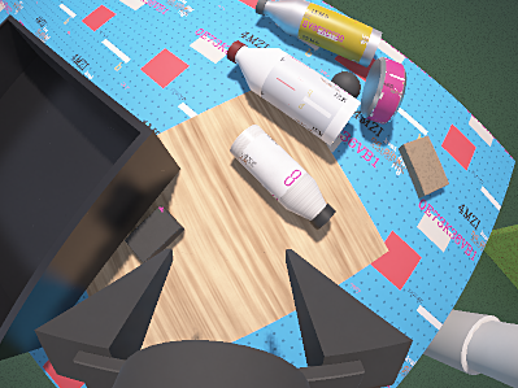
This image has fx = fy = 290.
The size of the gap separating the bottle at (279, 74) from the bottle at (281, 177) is 0.036 meters.
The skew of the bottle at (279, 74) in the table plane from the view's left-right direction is 38°.
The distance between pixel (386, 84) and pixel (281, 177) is 0.165 meters.
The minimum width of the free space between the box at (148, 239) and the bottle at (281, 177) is 0.099 meters.
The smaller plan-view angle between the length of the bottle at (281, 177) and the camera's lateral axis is 46°.
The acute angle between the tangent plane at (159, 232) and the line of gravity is 90°.
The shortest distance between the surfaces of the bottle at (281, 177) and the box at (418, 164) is 0.128 meters.
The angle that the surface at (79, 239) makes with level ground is 90°.
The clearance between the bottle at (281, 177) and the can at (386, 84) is 0.110 meters.
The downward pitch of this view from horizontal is 77°.
